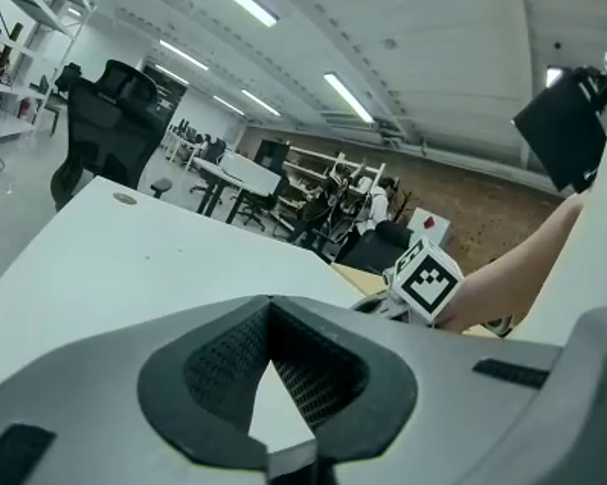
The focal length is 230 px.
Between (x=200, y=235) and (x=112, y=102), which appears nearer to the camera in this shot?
(x=200, y=235)

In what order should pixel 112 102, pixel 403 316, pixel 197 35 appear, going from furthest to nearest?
pixel 197 35
pixel 112 102
pixel 403 316

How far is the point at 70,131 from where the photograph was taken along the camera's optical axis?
628mm

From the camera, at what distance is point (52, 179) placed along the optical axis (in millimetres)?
729

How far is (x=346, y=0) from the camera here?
1490mm

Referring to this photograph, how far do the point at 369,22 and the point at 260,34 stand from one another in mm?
1861

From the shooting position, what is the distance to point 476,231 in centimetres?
312.7

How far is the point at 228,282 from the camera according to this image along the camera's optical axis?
40.8 cm

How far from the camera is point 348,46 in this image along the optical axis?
2.157 meters

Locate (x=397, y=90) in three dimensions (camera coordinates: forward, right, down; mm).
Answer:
(2764, 1422, -2065)

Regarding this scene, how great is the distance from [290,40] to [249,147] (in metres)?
3.097

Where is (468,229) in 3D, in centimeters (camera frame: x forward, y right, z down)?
(320.2, 247.4, -8.5)

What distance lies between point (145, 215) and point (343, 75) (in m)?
3.667

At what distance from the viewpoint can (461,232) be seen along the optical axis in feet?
10.735

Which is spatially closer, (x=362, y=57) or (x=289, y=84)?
(x=362, y=57)

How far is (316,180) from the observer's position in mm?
4728

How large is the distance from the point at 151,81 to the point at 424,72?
289.0cm

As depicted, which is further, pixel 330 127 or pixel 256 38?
pixel 330 127

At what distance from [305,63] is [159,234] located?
3860mm

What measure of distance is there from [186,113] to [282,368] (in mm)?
5815

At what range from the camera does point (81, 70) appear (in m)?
2.830

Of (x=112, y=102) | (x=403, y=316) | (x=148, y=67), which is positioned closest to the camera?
(x=403, y=316)

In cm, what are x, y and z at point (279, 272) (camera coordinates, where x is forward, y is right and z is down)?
(59.2, -5.8, 7.6)
